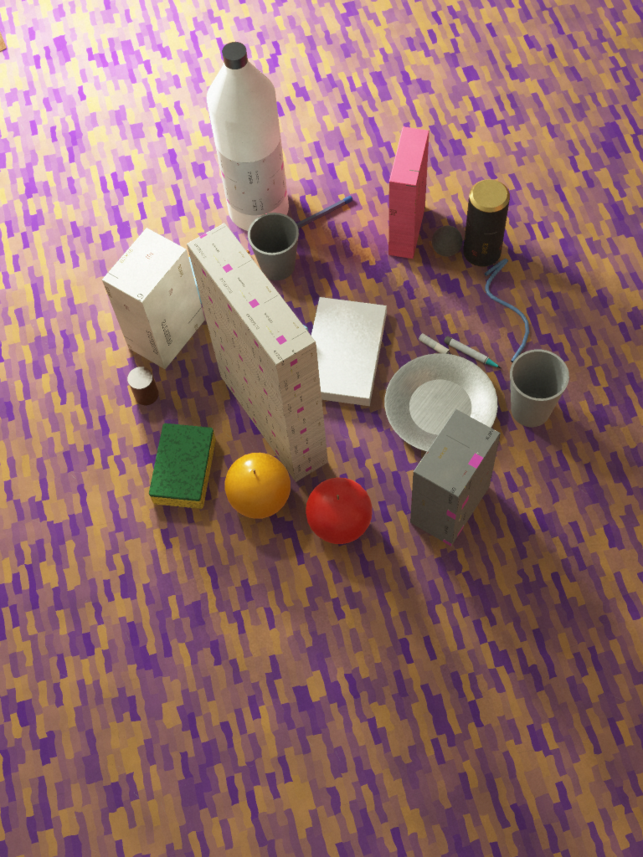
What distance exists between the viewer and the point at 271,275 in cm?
162.4

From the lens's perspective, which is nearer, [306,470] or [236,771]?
[236,771]

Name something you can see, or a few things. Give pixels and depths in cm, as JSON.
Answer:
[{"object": "sponge", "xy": [182, 465], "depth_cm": 148.1}]

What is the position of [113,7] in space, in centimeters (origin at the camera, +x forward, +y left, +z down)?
(188.3, 33.6, -68.1)

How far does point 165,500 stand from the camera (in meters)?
1.477

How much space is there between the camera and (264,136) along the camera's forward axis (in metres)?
1.503

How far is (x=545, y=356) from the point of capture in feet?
4.799

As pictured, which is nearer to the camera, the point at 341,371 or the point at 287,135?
the point at 341,371

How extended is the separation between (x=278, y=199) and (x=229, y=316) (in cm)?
38.7

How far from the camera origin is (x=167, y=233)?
5.514ft

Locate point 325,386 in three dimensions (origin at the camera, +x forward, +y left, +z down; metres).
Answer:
(1.533, -0.005, -0.056)

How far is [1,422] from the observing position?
155.7 centimetres

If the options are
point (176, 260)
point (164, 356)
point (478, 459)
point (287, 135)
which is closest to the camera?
point (478, 459)

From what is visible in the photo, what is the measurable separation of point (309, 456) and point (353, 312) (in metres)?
0.236

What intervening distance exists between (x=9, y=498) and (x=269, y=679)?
418 mm

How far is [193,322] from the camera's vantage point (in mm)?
1586

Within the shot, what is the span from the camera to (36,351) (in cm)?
160.3

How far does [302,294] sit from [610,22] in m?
0.683
